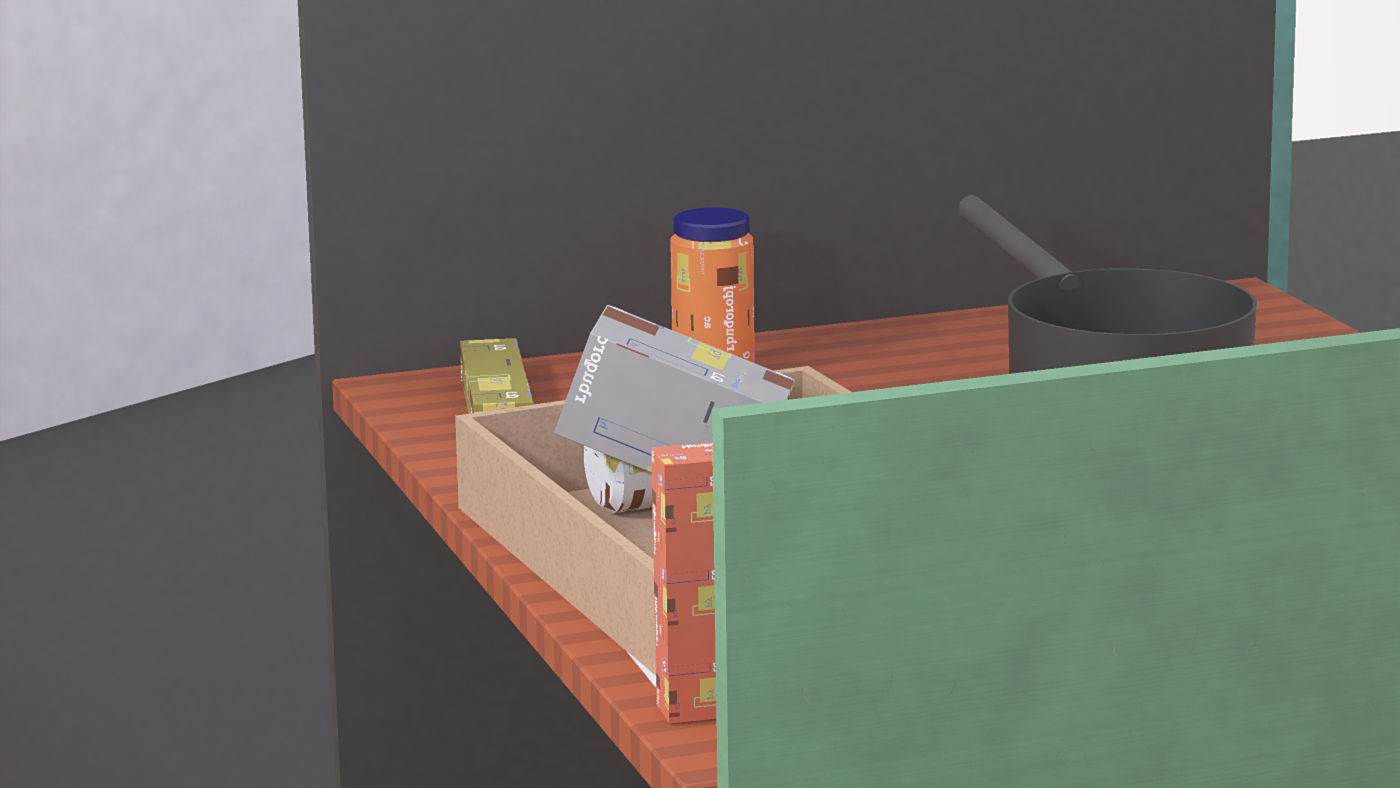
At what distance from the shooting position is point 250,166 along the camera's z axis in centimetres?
629.5

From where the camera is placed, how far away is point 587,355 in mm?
2694

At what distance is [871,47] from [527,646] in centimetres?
62.2

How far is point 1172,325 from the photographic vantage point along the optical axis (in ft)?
9.942

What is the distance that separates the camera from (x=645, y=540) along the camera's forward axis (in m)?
2.732

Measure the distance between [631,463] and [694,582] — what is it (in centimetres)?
36.3

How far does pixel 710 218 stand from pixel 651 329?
36.5 cm

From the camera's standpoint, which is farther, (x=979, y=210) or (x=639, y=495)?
(x=979, y=210)

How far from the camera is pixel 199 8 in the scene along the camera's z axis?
20.167ft

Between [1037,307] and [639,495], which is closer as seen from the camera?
[639,495]

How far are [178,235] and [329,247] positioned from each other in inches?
123.64

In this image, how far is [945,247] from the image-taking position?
3317 millimetres

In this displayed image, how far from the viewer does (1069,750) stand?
224.4 cm

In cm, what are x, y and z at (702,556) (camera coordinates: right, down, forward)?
(0.2, 10.6, 236.3)

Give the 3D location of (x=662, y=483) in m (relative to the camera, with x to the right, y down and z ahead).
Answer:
(-0.024, 0.058, 2.348)

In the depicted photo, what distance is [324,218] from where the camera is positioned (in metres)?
3.117

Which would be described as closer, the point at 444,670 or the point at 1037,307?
the point at 1037,307

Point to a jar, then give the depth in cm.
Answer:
[714,279], 306.8 cm
